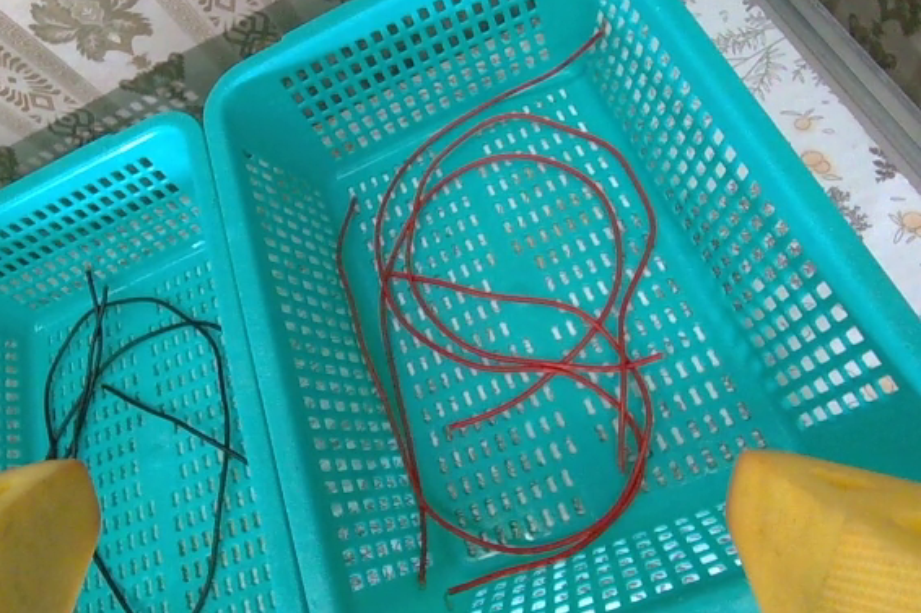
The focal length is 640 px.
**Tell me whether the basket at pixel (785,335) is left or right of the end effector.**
right

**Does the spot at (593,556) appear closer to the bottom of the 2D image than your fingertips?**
yes

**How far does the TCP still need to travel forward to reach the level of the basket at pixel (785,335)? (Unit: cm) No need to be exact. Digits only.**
18

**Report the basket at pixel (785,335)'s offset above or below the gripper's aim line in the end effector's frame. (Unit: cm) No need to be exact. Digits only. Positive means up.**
-9

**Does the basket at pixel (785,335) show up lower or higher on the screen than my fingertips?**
higher

